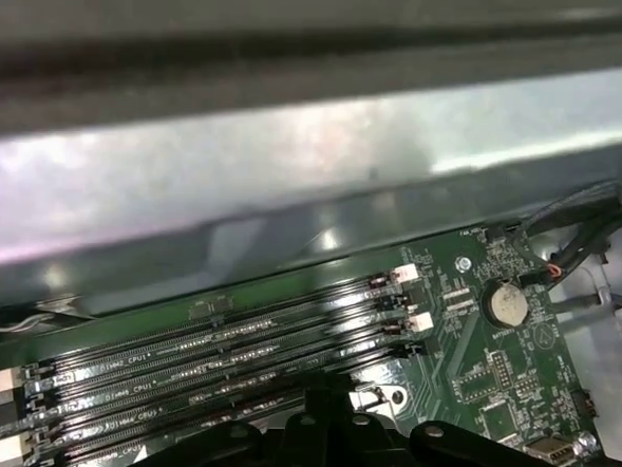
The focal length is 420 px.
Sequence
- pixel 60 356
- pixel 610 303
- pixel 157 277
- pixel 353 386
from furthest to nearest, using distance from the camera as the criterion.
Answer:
1. pixel 610 303
2. pixel 353 386
3. pixel 60 356
4. pixel 157 277

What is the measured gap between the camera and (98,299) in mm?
140

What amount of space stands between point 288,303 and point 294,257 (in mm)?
30

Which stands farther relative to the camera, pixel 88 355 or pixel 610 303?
pixel 610 303

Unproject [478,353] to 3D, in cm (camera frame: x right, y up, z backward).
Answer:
(7.9, -5.7, -19.8)

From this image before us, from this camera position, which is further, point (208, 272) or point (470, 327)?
point (470, 327)

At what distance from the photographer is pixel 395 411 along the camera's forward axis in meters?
0.18

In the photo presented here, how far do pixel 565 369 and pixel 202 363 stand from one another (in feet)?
0.58

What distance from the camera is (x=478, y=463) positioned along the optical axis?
8.9cm

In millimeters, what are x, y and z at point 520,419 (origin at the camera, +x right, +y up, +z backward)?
(98, -87, -196)

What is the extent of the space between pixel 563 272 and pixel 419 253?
3.61 inches

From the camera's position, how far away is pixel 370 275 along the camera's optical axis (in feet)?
0.62

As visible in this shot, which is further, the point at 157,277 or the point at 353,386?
the point at 353,386

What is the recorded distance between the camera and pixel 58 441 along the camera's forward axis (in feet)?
0.46

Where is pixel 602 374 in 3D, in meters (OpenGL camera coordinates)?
(0.160, -0.077, -0.231)

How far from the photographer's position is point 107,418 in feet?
0.49

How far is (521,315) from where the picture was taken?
201 mm

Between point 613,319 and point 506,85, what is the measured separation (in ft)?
0.87

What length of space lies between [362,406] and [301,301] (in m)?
0.05

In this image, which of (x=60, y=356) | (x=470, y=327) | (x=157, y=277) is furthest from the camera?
(x=470, y=327)

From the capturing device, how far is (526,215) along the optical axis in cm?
21.5

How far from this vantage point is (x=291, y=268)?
18.0 centimetres

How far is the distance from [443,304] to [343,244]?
0.07 m
